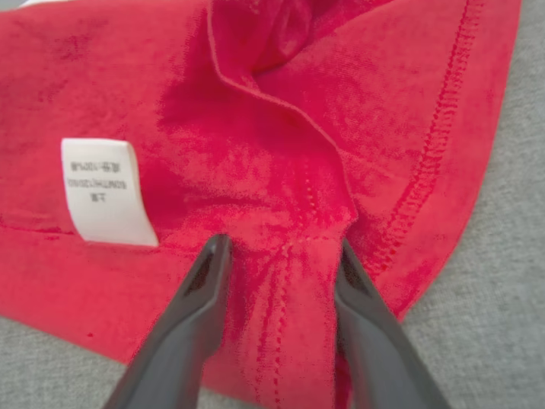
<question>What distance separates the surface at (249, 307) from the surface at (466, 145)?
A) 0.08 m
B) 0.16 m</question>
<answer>A) 0.08 m</answer>
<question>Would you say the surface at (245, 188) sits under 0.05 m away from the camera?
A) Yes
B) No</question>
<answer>B) No</answer>
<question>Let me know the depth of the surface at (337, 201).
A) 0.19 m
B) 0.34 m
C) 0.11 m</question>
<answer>C) 0.11 m</answer>
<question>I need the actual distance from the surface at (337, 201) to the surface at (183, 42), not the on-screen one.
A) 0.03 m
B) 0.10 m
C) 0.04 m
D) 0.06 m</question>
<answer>D) 0.06 m</answer>
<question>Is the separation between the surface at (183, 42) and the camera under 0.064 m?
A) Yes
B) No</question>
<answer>B) No</answer>
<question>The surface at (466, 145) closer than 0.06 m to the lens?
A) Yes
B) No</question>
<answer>B) No</answer>
